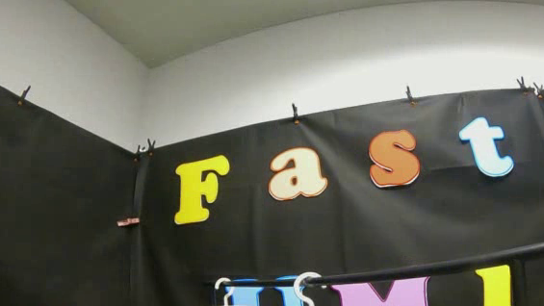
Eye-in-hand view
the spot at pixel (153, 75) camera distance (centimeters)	240
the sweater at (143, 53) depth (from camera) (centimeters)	no sweater visible
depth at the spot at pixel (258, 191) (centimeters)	119
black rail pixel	(443, 266)
